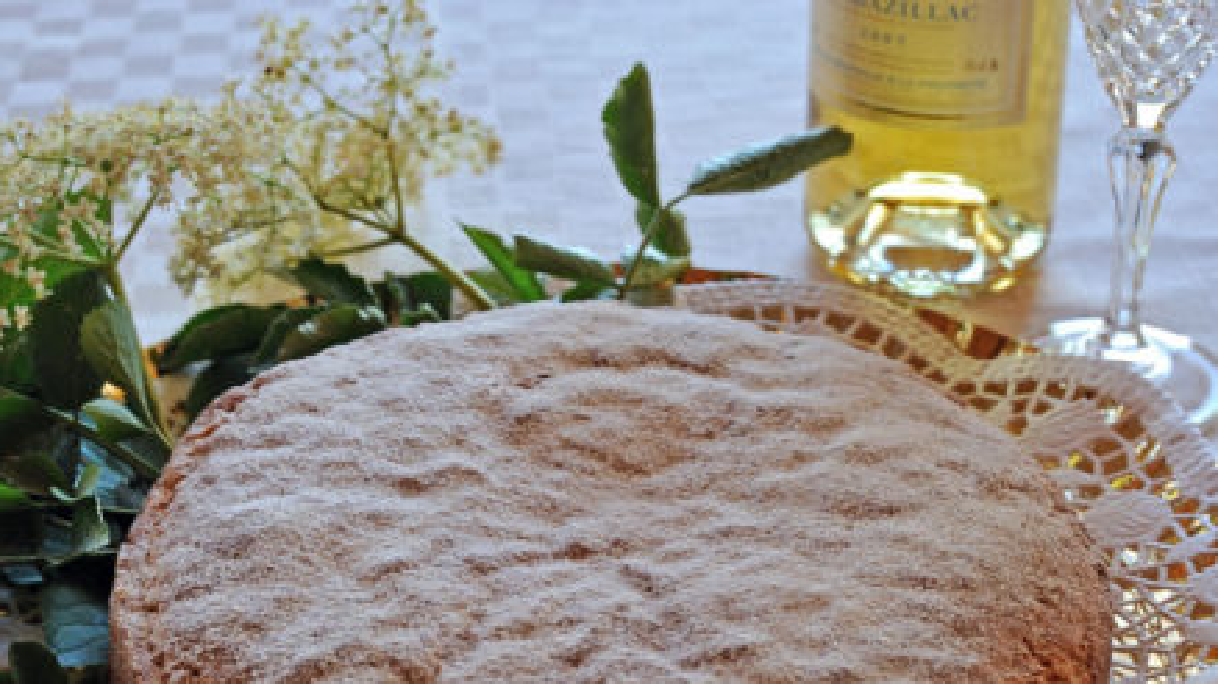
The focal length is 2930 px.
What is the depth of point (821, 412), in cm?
81.8
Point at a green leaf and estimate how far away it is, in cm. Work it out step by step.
Location: (768, 162)
Edge pixels: (688, 187), (849, 137)
Apparent size = sqrt((849 - 688)^2 + (187 - 137)^2) = 169 px
Physical size: about 5.3 cm
Depth = focal length * physical size / apparent size = 2930 * 5.3 / 169 = 91.9 cm
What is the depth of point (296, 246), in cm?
91.9
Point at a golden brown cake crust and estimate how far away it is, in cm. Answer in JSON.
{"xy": [615, 657], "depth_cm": 73.6}
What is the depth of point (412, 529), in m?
0.78
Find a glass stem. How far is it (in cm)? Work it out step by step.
Location: (1135, 218)
Edge pixels: (1124, 335), (1144, 129)
Apparent size = sqrt((1144 - 1124)^2 + (335 - 129)^2) = 207 px
Physical size: about 6.5 cm
Depth = focal length * physical size / apparent size = 2930 * 6.5 / 207 = 92.0 cm
